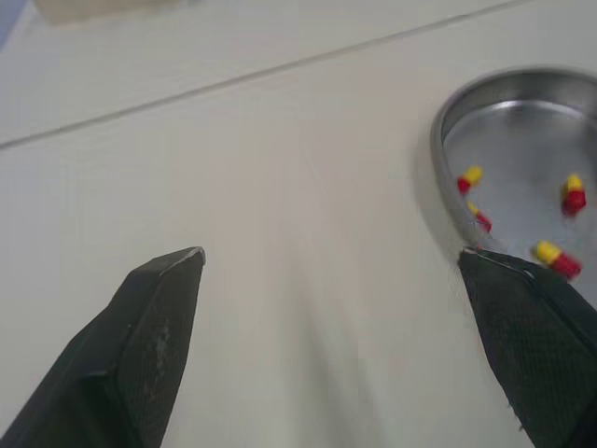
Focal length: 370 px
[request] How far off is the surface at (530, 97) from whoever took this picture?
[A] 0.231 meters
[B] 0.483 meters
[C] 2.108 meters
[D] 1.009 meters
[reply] [A] 0.231 meters
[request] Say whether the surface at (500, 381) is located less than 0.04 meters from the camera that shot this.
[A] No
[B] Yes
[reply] [A] No
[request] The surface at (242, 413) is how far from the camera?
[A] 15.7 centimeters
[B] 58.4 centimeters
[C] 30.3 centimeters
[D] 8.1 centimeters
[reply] [A] 15.7 centimeters
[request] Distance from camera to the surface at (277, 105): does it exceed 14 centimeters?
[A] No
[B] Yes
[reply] [B] Yes
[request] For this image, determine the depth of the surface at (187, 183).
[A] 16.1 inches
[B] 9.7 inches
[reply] [B] 9.7 inches
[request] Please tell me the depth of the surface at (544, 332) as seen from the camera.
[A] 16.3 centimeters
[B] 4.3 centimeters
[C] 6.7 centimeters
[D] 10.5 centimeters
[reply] [C] 6.7 centimeters
